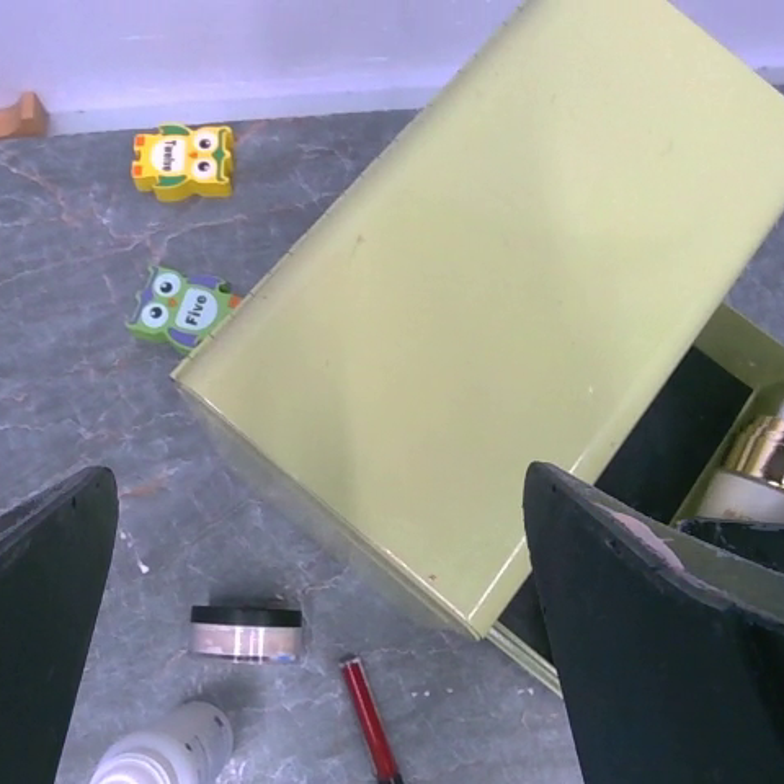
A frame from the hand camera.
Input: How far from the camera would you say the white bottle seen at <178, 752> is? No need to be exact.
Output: About 11 inches
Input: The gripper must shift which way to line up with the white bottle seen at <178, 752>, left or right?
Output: Left
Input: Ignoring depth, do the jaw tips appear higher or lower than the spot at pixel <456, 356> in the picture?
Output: Lower
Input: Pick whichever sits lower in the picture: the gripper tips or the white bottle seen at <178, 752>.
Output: The white bottle seen at <178, 752>
